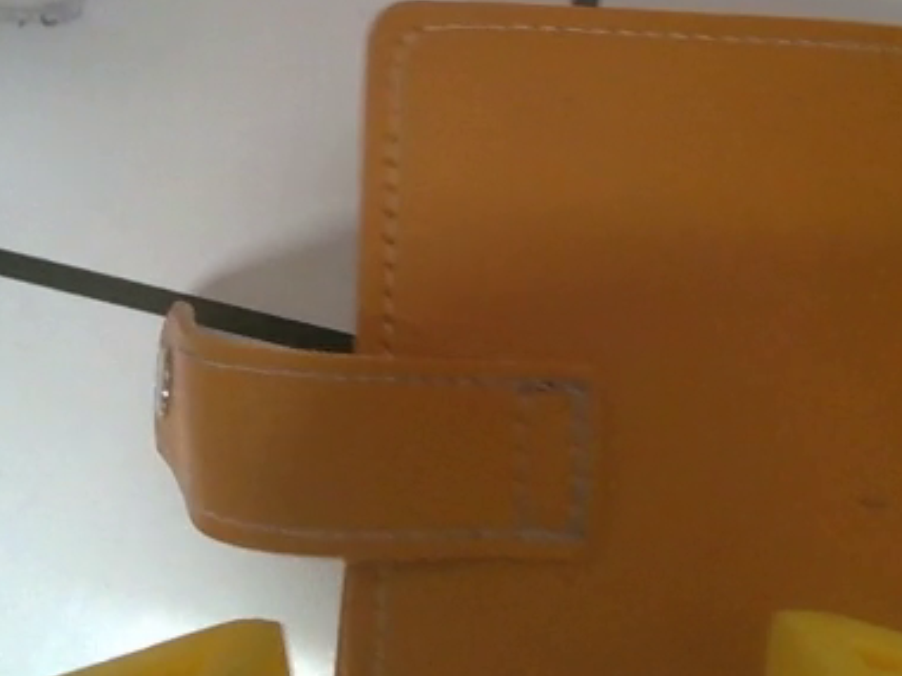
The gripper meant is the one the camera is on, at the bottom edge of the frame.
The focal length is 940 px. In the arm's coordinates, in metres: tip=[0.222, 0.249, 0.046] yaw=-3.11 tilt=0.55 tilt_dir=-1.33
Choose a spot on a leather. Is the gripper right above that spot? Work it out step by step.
Leather: at (694, 209)
Where the gripper would land: (540, 636)
Offset right in the picture: about 0.019 m
Offset up in the picture: about 0.047 m
Picture right, in the arm's axes = (cos(yaw), sin(yaw)) = (cos(-3.11), sin(-3.11)) = (-1.000, -0.032)
Picture up, in the arm's axes = (-sin(yaw), cos(yaw)) = (0.032, -1.000)
Move = offset right * picture right + offset up * picture up = 0.019 * (-1.000, -0.032) + 0.047 * (0.032, -1.000) = (-0.017, -0.048) m
Goal = tip + move = (0.222, 0.249) + (-0.017, -0.048) = (0.205, 0.201) m
Distance to move = sqrt((-0.017)^2 + (-0.048)^2) = 0.051 m
Lined up (within 0.02 m)? 0.051 >= 0.02, so no
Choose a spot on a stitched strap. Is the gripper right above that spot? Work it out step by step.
Stitched strap: at (300, 451)
Where the gripper would land: (540, 636)
Offset right in the picture: about -0.024 m
Offset up in the picture: about 0.021 m
Picture right, in the arm's axes = (cos(yaw), sin(yaw)) = (cos(-3.11), sin(-3.11)) = (-1.000, -0.032)
Picture up, in the arm's axes = (-sin(yaw), cos(yaw)) = (0.032, -1.000)
Move = offset right * picture right + offset up * picture up = -0.024 * (-1.000, -0.032) + 0.021 * (0.032, -1.000) = (0.025, -0.020) m
Goal = tip + move = (0.222, 0.249) + (0.025, -0.020) = (0.247, 0.229) m
Distance to move = sqrt(0.025^2 + (-0.020)^2) = 0.032 m
Lined up (within 0.02 m)? 0.032 >= 0.02, so no
